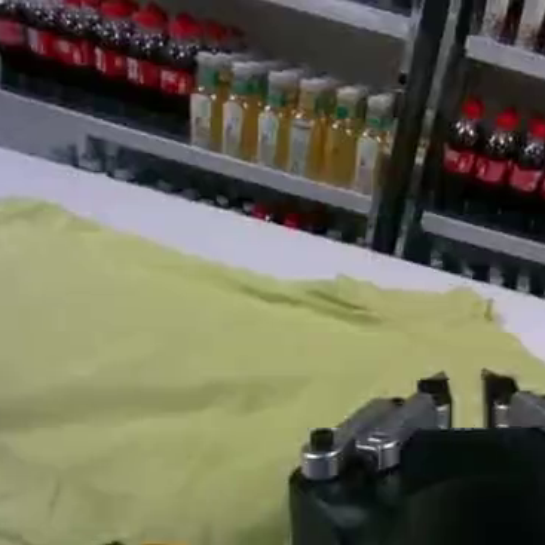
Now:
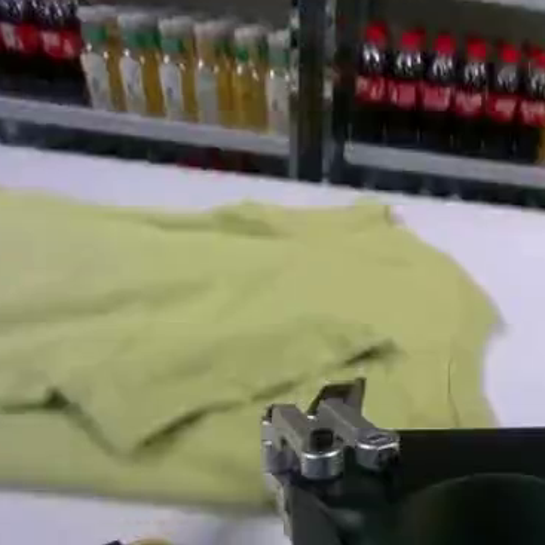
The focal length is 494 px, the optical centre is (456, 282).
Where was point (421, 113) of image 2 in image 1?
[506, 191]
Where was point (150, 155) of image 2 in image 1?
[230, 192]
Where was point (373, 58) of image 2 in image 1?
[467, 132]
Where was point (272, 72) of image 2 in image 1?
[366, 131]
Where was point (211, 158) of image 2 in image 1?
[289, 205]
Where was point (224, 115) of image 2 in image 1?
[312, 166]
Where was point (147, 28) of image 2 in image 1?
[257, 77]
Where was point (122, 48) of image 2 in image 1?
[230, 92]
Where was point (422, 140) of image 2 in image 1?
[502, 218]
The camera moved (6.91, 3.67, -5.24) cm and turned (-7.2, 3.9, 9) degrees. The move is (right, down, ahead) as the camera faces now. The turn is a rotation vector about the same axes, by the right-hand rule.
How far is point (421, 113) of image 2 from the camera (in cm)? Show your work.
Same point in image 1: (506, 191)
Lens distortion: small
Corrected for the turn = (506, 191) rotated by (7.2, -3.9, -9) degrees = (453, 121)
Disparity in x = 453 - 421 = 32 px
Pixels from centre = 453 - 456 = -3 px
Depth = (focal length * move right - pixels from centre * move ahead) / disparity = (494 * 6.91 - (-3) * (-5.24)) / 32 = (3413.54 - 15.72) / 32 = 3397.82 / 32 = 106.2 cm
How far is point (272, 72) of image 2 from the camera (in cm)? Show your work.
Same point in image 1: (366, 131)
Lens distortion: small
Corrected for the turn = (366, 131) rotated by (7.2, -3.9, -9) degrees = (297, 77)
Disparity in x = 297 - 272 = 25 px
Pixels from centre = 297 - 456 = -159 px
Depth = (focal length * move right - pixels from centre * move ahead) / disparity = (494 * 6.91 - (-159) * (-5.24)) / 25 = (3413.54 - 833.16) / 25 = 2580.38 / 25 = 103.2 cm
